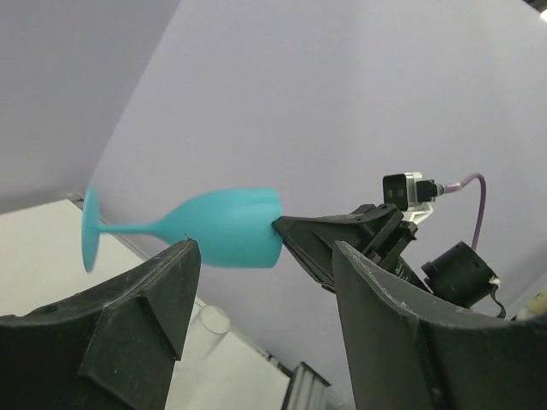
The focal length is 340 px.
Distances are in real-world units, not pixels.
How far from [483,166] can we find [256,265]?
624 millimetres

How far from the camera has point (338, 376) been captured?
0.839 metres

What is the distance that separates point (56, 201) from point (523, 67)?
1085mm

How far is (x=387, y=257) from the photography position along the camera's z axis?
311 millimetres

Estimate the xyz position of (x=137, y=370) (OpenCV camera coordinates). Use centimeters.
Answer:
(-3.4, 4.2, 8.4)

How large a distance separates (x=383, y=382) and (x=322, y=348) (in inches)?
32.64

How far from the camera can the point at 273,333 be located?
2.807 ft

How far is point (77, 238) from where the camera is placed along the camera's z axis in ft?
2.469

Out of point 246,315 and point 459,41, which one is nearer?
point 459,41

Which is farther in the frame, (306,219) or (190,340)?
(190,340)

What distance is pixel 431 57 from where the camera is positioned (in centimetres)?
68.2

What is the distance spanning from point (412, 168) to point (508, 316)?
1.404ft

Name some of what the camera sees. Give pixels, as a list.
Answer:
- teal glass (226,226)
- clear glass (213,321)

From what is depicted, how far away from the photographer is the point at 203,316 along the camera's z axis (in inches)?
19.14

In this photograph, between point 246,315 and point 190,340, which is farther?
point 246,315

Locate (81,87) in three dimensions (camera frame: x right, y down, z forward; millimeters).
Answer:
(-386, -235, 674)

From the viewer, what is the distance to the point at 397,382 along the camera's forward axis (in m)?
0.068

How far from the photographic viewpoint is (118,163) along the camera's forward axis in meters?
0.874
